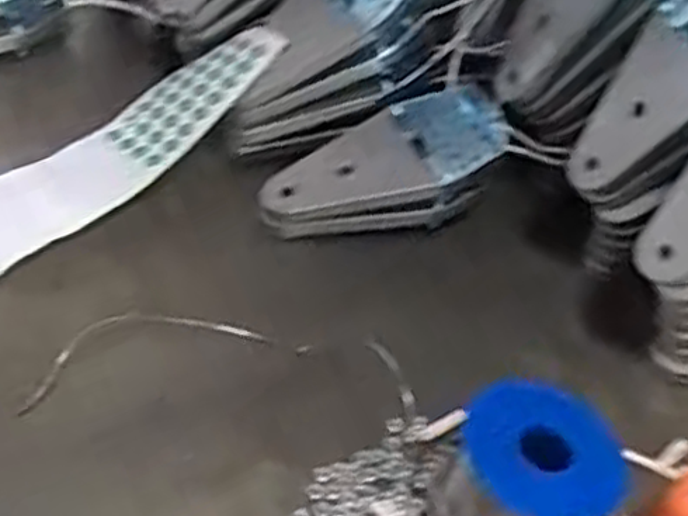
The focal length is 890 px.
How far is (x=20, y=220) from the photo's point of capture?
1.500 ft

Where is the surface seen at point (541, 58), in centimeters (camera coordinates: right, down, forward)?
(11.2, -11.4, 51.5)

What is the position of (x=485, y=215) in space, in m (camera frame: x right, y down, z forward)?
(0.092, -0.028, 0.597)

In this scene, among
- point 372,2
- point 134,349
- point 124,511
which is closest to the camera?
point 124,511

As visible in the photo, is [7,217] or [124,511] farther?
[7,217]

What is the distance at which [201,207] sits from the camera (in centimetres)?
51.2

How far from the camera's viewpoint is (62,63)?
0.57 metres

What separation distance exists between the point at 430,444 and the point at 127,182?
0.22 m

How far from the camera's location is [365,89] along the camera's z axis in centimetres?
53.6

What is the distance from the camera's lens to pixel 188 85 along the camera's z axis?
529 mm

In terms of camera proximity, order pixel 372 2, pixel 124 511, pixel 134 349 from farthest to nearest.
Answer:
pixel 372 2, pixel 134 349, pixel 124 511

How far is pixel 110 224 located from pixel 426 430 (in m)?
0.20

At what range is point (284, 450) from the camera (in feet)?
1.35

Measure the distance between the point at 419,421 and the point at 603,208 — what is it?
0.16 m

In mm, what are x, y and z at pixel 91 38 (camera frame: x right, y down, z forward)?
(-169, -147, 583)

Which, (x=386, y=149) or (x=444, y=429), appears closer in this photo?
(x=444, y=429)

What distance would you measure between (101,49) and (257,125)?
13.7 centimetres

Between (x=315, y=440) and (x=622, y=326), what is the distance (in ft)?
0.64

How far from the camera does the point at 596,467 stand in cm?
36.6

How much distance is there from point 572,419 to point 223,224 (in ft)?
0.76

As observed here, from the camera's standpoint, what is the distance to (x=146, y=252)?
48.9 centimetres

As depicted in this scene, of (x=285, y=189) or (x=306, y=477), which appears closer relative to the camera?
(x=306, y=477)

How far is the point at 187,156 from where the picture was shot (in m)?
0.51
